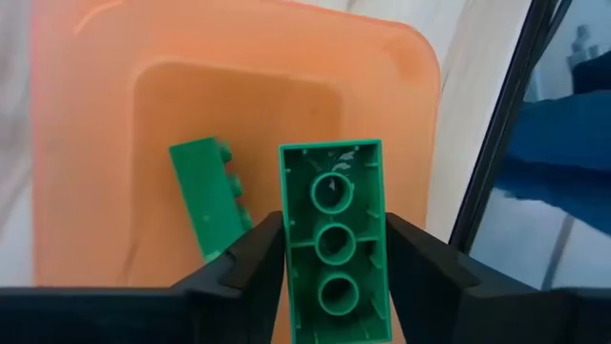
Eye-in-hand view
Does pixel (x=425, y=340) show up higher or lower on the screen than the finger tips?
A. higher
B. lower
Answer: B.
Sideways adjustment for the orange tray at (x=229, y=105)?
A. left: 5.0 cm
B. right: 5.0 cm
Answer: A.
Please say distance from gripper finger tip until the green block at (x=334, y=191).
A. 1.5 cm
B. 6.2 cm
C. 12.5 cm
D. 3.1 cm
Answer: A.
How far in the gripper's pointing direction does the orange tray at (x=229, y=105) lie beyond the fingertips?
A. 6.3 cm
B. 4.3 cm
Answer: A.
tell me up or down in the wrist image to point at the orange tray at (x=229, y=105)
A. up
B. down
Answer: A.
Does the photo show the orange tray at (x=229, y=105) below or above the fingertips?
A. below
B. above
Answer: B.
